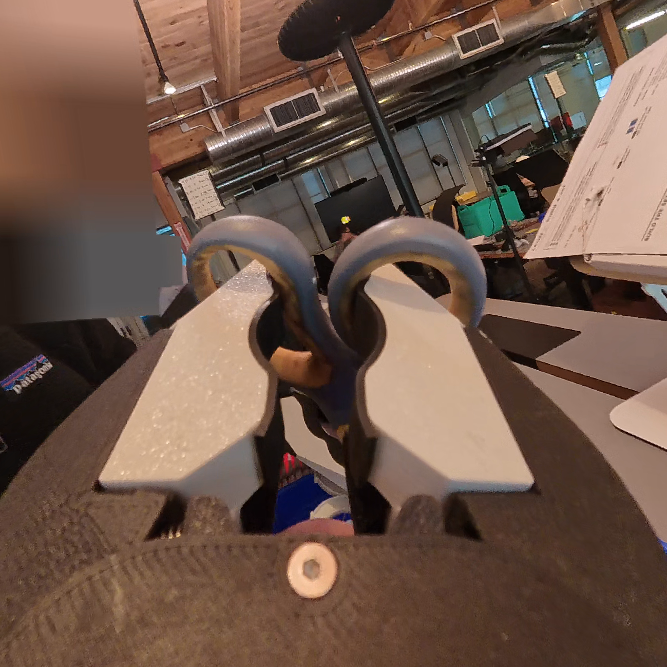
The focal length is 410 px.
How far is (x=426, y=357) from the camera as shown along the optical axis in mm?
88

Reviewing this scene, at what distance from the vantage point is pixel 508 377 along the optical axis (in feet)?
0.28

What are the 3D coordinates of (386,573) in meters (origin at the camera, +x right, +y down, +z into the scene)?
(0.006, 0.028, 0.054)

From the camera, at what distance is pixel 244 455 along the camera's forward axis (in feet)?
0.23

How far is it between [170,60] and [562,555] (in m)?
4.87

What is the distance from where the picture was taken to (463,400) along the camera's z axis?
80 millimetres

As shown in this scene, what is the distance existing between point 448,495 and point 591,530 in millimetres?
19

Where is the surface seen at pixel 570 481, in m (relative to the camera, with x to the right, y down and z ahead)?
(0.036, 0.022, 0.068)

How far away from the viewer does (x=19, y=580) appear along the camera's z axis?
0.05 metres

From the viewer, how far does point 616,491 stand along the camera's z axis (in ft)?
0.22

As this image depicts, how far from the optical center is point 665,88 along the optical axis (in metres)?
0.41

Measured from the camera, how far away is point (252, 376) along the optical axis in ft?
0.27

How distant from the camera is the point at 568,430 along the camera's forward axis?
0.248 ft

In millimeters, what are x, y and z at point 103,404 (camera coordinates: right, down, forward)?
(-42, 12, 75)
